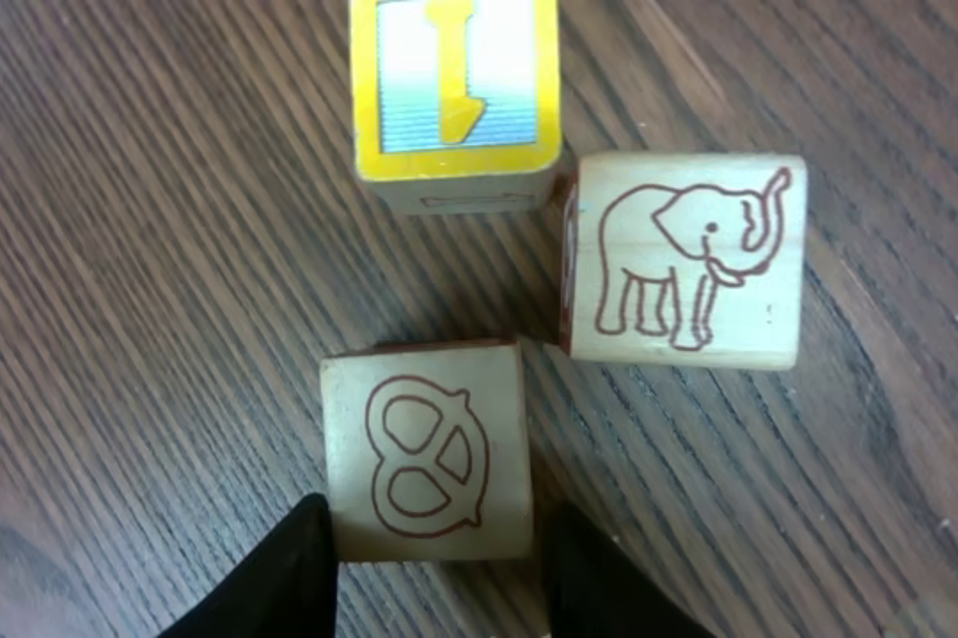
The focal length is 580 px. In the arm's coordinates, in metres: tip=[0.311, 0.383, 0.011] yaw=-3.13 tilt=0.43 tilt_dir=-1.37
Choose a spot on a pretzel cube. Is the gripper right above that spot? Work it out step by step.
Pretzel cube: pixel (423, 451)
Going straight down, the gripper lands at: (453, 528)
Gap right in the image ≈ -0.004 m
Gap up in the image ≈ 0.015 m
Image right, in the arm's axes = (cos(yaw), sin(yaw)) = (cos(-3.13), sin(-3.13)) = (-1.000, -0.012)
Image up, in the arm's axes = (-sin(yaw), cos(yaw)) = (0.012, -1.000)
Move = gap right × image right + gap up × image up = -0.004 × (-1.000, -0.012) + 0.015 × (0.012, -1.000) = (0.004, -0.015) m
Target = tip + move = (0.311, 0.383) + (0.004, -0.015) = (0.315, 0.368) m
Length of the move = √(0.004² + (-0.015)²) = 0.016 m
Lined up (within 0.02 m)? 0.016 < 0.02, so yes
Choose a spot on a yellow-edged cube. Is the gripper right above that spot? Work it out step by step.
Yellow-edged cube: pixel (458, 89)
Going straight down, the gripper lands at: (453, 528)
Gap right in the image ≈ 0.001 m
Gap up in the image ≈ 0.067 m
Image right, in the arm's axes = (cos(yaw), sin(yaw)) = (cos(-3.13), sin(-3.13)) = (-1.000, -0.012)
Image up, in the arm's axes = (-sin(yaw), cos(yaw)) = (0.012, -1.000)
Move = gap right × image right + gap up × image up = 0.001 × (-1.000, -0.012) + 0.067 × (0.012, -1.000) = (0.000, -0.067) m
Target = tip + move = (0.311, 0.383) + (0.000, -0.067) = (0.311, 0.316) m
Length of the move = √(0.000² + (-0.067)²) = 0.067 m
Lined up (within 0.02 m)? 0.067 ≥ 0.02, so no
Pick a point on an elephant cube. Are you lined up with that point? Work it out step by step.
Elephant cube: pixel (683, 257)
Going straight down, the gripper lands at: (453, 528)
Gap right in the image ≈ 0.031 m
Gap up in the image ≈ 0.043 m
Image right, in the arm's axes = (cos(yaw), sin(yaw)) = (cos(-3.13), sin(-3.13)) = (-1.000, -0.012)
Image up, in the arm's axes = (-sin(yaw), cos(yaw)) = (0.012, -1.000)
Move = gap right × image right + gap up × image up = 0.031 × (-1.000, -0.012) + 0.043 × (0.012, -1.000) = (-0.030, -0.043) m
Target = tip + move = (0.311, 0.383) + (-0.030, -0.043) = (0.281, 0.340) m
Length of the move = √((-0.030)² + (-0.043)²) = 0.052 m
Lined up (within 0.02 m)? 0.052 ≥ 0.02, so no
